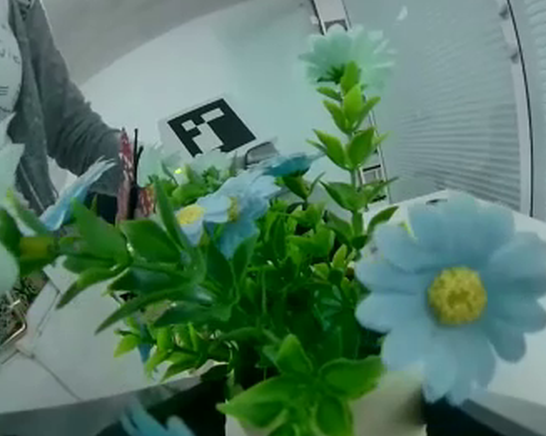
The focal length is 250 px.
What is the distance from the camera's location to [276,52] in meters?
2.271

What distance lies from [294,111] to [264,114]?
28.7 centimetres

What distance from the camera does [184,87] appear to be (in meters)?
2.470

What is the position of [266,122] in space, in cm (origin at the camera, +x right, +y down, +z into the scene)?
(-8.1, -92.3, 246.5)

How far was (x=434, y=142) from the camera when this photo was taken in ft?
2.667

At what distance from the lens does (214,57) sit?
7.746ft

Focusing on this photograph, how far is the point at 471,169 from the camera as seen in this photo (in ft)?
2.051

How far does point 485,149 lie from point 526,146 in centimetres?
17.5

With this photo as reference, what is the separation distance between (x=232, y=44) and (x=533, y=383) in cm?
291.2

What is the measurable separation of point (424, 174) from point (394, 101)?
38.1 centimetres

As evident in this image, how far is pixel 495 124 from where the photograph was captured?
479 millimetres

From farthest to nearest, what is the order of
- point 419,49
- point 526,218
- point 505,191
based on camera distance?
point 419,49 → point 505,191 → point 526,218

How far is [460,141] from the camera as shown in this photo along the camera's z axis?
0.652m

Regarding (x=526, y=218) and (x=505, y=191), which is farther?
(x=505, y=191)

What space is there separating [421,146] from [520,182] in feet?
1.749

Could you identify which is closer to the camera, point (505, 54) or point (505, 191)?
point (505, 54)

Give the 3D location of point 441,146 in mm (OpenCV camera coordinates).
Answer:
(579, -277, 768)

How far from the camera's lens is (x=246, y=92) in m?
2.413

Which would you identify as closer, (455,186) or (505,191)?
(505,191)

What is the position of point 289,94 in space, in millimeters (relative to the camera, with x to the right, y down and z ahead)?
(127, -1179, 2359)

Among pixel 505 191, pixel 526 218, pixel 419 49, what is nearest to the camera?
pixel 526 218

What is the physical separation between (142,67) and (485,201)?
309.6 cm

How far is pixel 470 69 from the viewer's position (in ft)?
1.678
